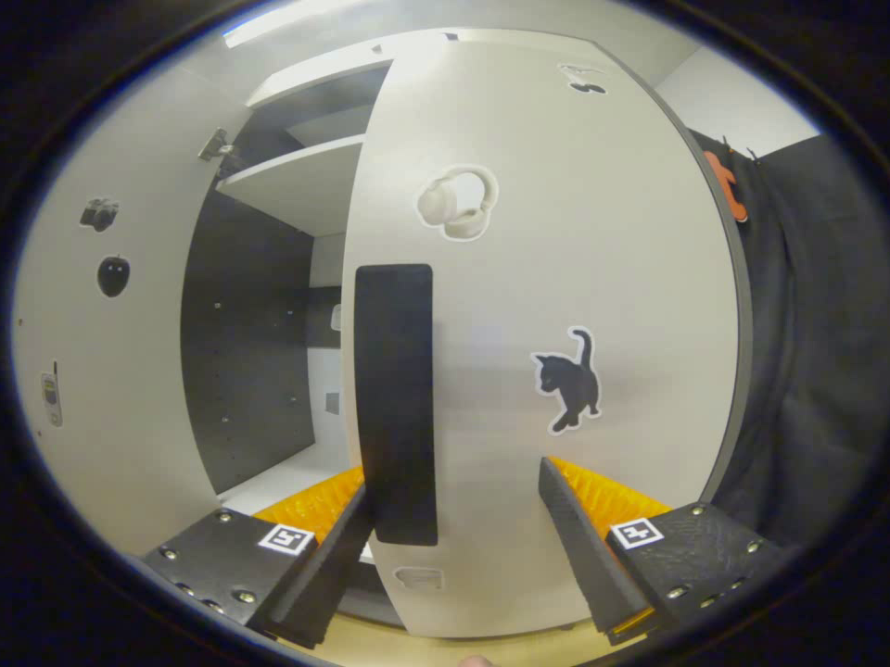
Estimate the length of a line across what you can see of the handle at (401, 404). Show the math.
Actual span ≈ 3.2 cm
Edge pixels: (356, 406), (433, 404)
Span in the image = √((433 − 356)² + (406 − 404)²) = 77 px
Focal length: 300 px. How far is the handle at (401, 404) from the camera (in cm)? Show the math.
Depth = focal length × actual span / span in the image = 300 × 3.2 / 77 = 12.5 cm
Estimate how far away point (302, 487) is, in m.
0.32
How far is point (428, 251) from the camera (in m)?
0.14
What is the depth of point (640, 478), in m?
0.14
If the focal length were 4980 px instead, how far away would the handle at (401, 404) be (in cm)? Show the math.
Depth = focal length × actual span / span in the image = 4980 × 3.2 / 77 = 207.0 cm
